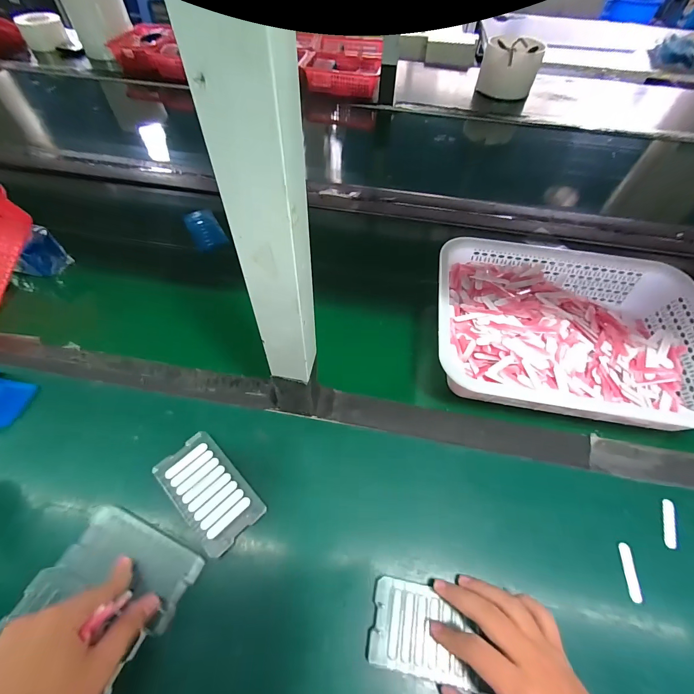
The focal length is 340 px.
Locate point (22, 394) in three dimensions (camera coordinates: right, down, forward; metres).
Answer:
(-0.414, 0.061, 0.438)

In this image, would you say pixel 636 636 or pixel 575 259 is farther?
pixel 575 259

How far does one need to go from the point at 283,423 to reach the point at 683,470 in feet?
1.626

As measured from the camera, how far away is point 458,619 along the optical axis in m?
0.324

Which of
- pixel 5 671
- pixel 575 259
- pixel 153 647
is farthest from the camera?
pixel 575 259

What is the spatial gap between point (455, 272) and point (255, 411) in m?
0.358

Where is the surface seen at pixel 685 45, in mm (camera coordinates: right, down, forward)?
(1230, -1095, 1246)

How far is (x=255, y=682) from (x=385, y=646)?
11.9 cm

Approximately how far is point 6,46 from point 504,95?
5.318ft

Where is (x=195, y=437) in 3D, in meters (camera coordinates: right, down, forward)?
(-0.181, 0.109, 0.409)

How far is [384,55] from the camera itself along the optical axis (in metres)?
0.871

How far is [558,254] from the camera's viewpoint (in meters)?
0.517

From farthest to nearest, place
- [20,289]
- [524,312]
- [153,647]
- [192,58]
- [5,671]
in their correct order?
1. [20,289]
2. [524,312]
3. [153,647]
4. [5,671]
5. [192,58]

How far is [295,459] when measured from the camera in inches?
17.02

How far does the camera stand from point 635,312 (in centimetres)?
54.2

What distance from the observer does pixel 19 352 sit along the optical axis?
479mm

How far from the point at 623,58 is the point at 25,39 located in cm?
225.6

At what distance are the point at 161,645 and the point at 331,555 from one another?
0.550 ft

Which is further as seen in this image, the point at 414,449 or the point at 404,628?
the point at 414,449

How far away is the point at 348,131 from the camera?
3.661 ft

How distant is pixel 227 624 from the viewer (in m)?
0.326

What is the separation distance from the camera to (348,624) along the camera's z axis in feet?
1.070

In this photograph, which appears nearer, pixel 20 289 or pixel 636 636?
pixel 636 636
